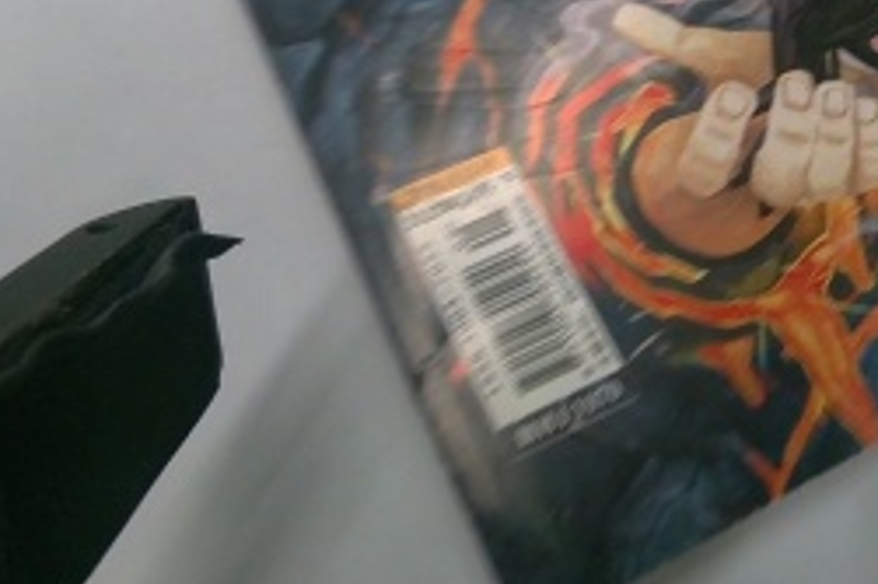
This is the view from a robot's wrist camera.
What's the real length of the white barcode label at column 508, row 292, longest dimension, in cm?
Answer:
Approx. 4.3cm
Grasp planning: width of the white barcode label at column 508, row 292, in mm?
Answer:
Approx. 23mm
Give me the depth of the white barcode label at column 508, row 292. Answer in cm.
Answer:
Approx. 12.4cm
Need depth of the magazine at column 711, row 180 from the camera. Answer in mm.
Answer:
Approx. 132mm
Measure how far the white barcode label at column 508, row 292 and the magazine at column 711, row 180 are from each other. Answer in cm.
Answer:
Approx. 4.0cm
